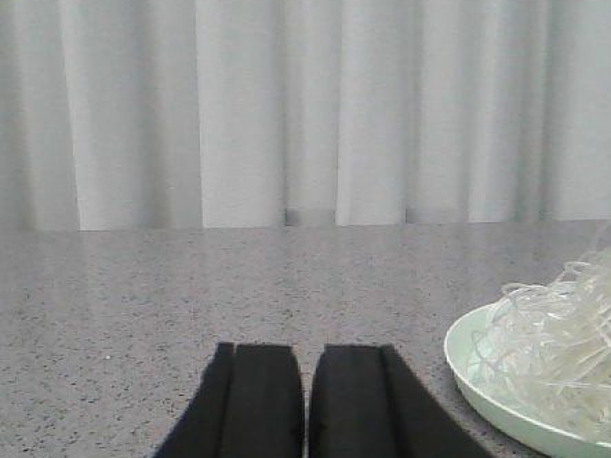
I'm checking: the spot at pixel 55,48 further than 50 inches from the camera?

No.

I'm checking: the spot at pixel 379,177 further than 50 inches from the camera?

No.

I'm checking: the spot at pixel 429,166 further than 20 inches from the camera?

Yes.

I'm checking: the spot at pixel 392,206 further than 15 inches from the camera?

Yes.

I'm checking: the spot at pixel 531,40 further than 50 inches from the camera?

No.

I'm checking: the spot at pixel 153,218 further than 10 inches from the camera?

Yes.

